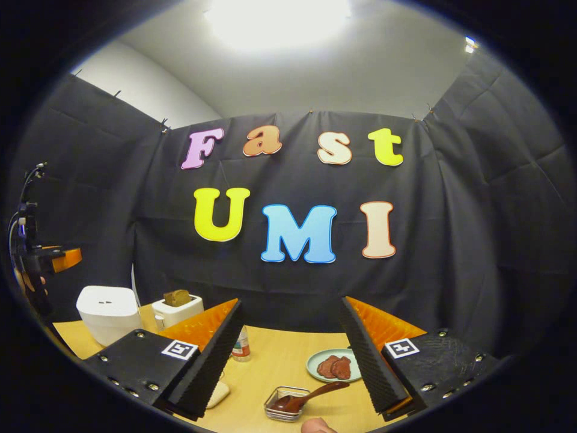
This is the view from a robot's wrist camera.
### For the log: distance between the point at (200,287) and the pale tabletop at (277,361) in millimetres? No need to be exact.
640 mm

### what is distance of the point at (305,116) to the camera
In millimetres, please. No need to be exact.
1051 mm

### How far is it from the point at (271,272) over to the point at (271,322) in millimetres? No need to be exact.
292 mm

